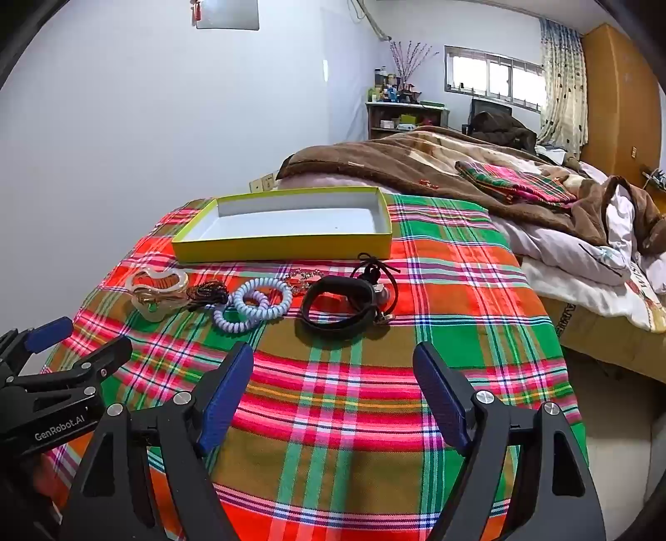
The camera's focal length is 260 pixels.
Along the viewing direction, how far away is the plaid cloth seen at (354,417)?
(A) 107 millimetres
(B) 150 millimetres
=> (B) 150 millimetres
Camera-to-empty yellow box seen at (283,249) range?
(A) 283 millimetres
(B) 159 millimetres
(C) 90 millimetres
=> (A) 283 millimetres
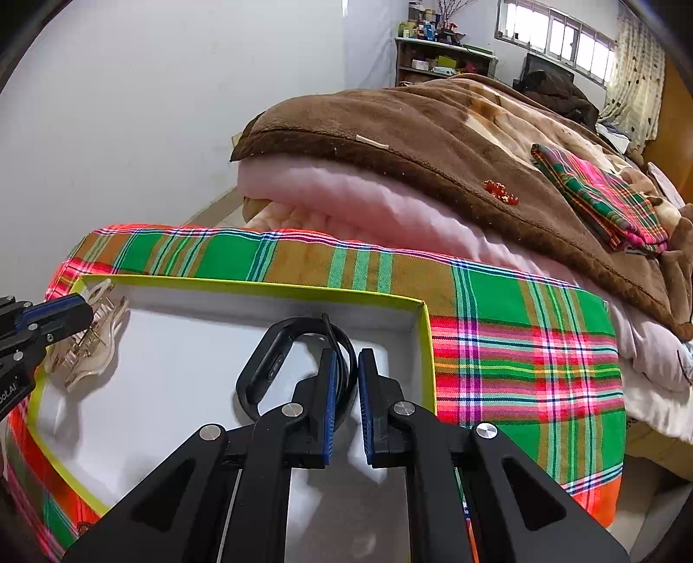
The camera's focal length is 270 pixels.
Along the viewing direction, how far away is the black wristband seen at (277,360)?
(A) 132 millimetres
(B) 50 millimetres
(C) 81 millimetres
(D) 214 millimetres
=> (A) 132 millimetres
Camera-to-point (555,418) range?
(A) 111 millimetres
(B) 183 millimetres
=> (A) 111 millimetres
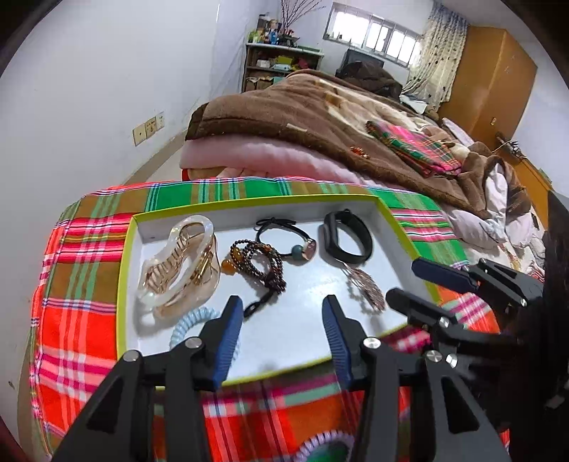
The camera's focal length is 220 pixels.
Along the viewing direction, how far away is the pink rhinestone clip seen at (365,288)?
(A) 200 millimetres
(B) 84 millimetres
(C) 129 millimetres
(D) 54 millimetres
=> (A) 200 millimetres
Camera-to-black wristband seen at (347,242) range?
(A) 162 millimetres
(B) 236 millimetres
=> (B) 236 millimetres
